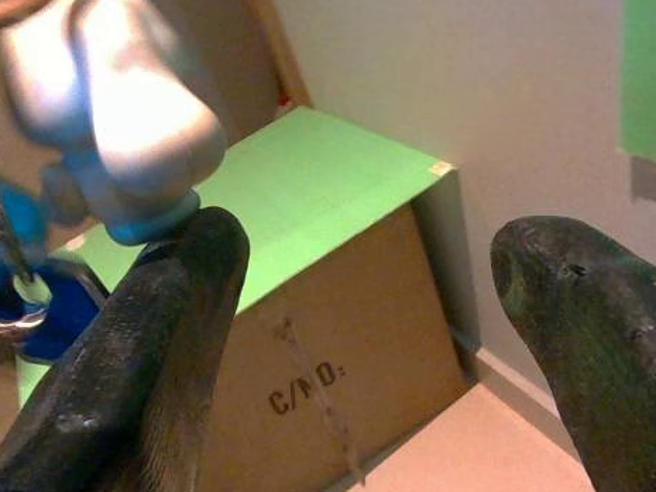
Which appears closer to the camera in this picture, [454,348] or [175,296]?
[175,296]

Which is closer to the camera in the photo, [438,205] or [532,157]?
[532,157]

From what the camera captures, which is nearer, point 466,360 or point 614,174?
point 614,174

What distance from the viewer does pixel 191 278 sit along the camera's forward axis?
7.7 cm

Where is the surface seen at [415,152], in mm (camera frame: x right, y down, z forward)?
(130, -142, 862)

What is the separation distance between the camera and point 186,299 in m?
0.073

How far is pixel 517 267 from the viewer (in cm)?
9.3

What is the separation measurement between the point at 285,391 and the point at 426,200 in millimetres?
359

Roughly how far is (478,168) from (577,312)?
70.3 centimetres

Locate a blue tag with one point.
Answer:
(38, 305)

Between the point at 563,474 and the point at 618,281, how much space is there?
96.8 centimetres

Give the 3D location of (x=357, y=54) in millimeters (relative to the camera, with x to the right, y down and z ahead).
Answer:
(42, -288, 840)

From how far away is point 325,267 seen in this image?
2.645 feet

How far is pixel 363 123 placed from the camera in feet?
3.114

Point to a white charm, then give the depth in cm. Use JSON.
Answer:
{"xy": [112, 112], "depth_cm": 8.5}

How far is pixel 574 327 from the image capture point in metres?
0.079

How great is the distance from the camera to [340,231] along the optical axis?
31.18 inches

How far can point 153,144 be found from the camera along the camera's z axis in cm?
8.4
